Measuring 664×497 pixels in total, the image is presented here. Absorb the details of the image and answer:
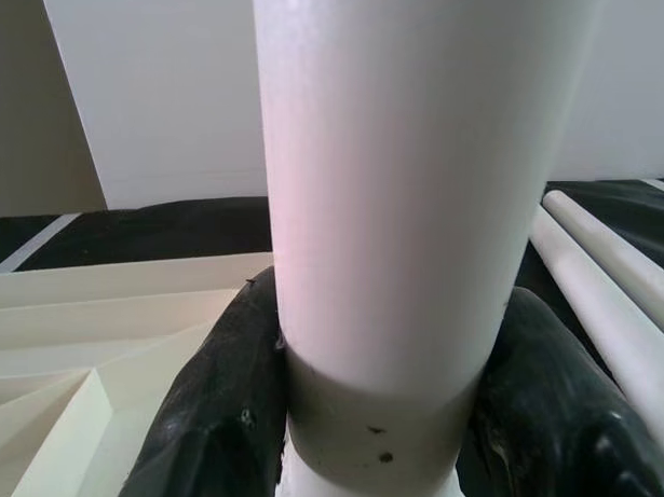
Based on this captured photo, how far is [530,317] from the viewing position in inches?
2.58

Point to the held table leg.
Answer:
[406, 185]

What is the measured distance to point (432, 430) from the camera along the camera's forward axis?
2.61 inches

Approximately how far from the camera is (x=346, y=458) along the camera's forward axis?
7.0 cm

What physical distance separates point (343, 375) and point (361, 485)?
0.024 m

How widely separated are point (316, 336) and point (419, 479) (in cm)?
3.2

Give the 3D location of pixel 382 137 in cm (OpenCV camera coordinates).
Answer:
(0.6, -1.3, 5.2)

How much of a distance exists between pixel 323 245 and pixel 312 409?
29 mm

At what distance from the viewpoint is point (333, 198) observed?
53 millimetres

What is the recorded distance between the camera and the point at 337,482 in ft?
0.242

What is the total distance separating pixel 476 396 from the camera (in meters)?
0.067

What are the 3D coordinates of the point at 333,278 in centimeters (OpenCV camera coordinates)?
(0.0, 0.4, 5.6)

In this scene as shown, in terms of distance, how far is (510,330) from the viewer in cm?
6.5

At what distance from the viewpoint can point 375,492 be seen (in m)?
0.073

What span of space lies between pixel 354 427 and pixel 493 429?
0.066 ft
